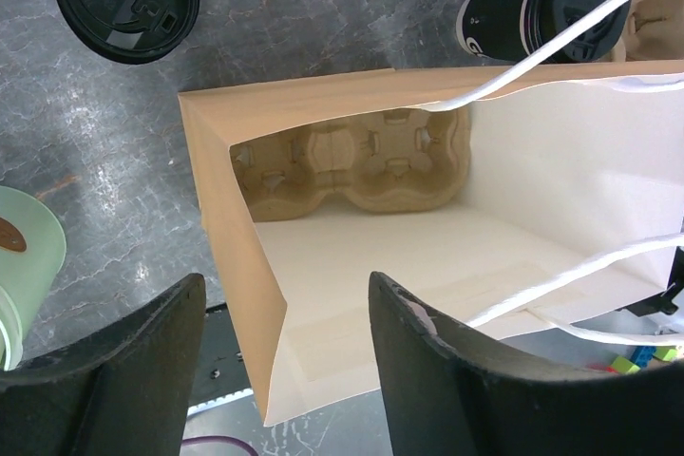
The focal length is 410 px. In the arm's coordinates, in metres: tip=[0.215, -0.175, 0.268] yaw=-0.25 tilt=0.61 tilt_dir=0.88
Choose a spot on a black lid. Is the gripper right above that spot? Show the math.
Black lid: pixel (131, 30)
Going straight down, the gripper lands at: (208, 160)
Error right in the picture ≈ -0.052 m
Error up in the picture ≈ 0.103 m
Picture right, in the arm's axes = (cos(yaw), sin(yaw)) = (cos(-0.25), sin(-0.25)) = (0.969, -0.247)
Picture up, in the arm's axes = (-sin(yaw), cos(yaw)) = (0.247, 0.969)
Move = error right * picture right + error up * picture up = -0.052 * (0.969, -0.247) + 0.103 * (0.247, 0.969) = (-0.025, 0.113) m
Target = tip + move = (0.215, -0.175) + (-0.025, 0.113) = (0.190, -0.062) m
Length of the move = sqrt((-0.025)^2 + 0.113^2) = 0.116 m
Lined up (within 0.02 m)? 0.116 >= 0.02, so no
